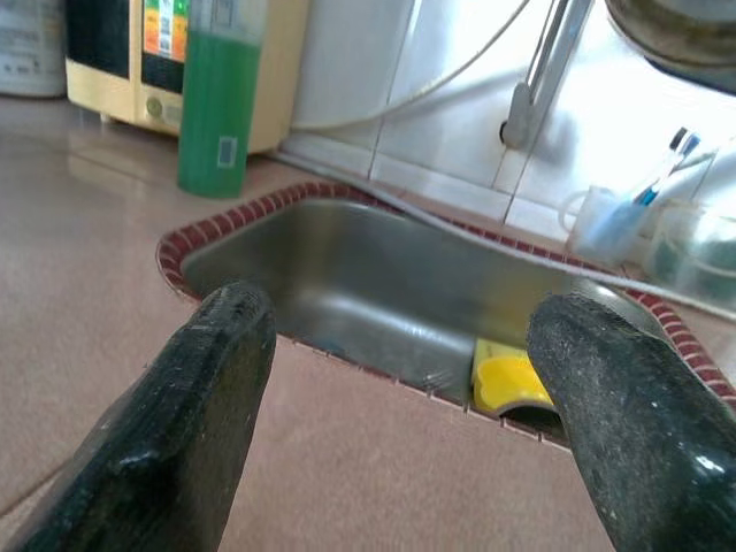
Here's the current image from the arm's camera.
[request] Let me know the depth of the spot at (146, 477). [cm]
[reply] ~5.4 cm
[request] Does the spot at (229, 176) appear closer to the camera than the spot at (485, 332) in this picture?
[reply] yes
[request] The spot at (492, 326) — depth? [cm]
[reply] ~56.4 cm
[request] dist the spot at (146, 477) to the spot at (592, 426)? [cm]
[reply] ~6.9 cm
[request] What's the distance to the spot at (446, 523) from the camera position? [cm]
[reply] ~17.5 cm
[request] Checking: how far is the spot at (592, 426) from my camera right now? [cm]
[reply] ~7.9 cm
